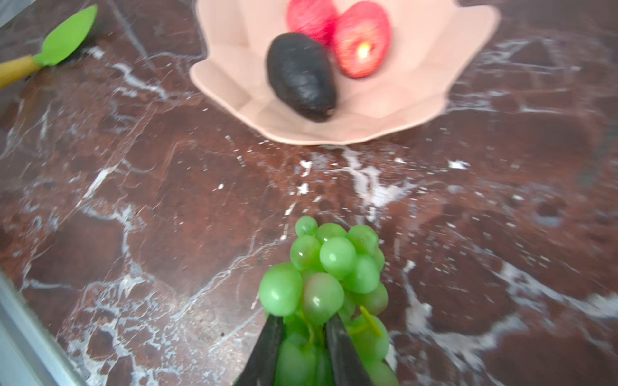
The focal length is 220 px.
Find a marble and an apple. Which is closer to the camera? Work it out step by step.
Marble: pixel (153, 204), depth ~ 22.0 cm
Apple: pixel (361, 38), depth ~ 19.9 cm
Comparison: 19.9 < 22.0
Answer: apple
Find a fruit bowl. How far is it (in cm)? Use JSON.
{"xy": [441, 32], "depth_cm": 19.9}
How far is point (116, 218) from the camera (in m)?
0.219
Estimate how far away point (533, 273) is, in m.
0.165
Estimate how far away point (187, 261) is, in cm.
19.7
